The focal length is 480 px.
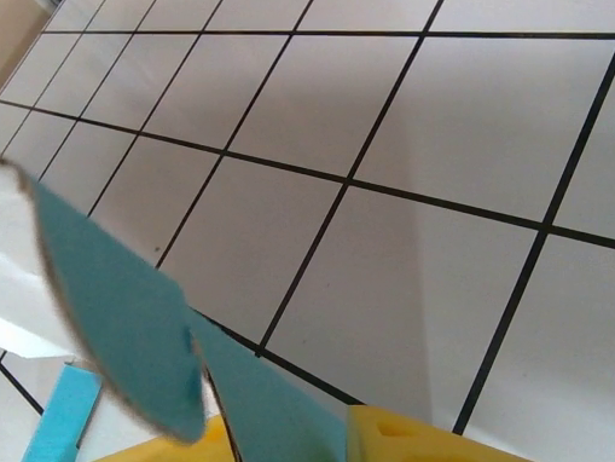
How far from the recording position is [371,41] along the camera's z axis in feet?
0.98

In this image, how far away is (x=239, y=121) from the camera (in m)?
0.32

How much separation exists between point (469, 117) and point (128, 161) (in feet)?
0.82

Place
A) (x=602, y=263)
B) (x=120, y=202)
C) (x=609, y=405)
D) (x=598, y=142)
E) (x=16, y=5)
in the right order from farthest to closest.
1. (x=16, y=5)
2. (x=120, y=202)
3. (x=598, y=142)
4. (x=602, y=263)
5. (x=609, y=405)

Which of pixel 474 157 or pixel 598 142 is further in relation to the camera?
pixel 474 157

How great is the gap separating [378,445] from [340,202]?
0.621 feet

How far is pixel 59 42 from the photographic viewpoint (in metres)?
0.53

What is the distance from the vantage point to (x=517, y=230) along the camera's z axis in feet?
0.68

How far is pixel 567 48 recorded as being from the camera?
0.23 metres

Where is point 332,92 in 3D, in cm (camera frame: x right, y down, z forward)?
(1.5, -8.4, 29.5)

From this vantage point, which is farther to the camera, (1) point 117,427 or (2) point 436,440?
(1) point 117,427

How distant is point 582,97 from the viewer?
0.721 feet

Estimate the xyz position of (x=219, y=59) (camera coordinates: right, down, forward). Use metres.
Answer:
(-0.067, -0.130, 0.367)

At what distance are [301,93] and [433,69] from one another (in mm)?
83

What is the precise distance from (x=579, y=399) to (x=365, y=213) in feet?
0.40

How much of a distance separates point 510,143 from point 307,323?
0.416ft

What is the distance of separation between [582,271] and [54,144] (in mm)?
430

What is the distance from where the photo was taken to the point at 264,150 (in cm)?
30.0

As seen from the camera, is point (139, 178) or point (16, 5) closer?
point (139, 178)

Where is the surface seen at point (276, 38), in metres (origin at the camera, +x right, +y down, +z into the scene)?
(-0.023, -0.137, 0.346)

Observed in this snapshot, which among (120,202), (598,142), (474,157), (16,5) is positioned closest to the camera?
(598,142)

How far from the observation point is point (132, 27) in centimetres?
46.2

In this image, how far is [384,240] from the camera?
0.23m
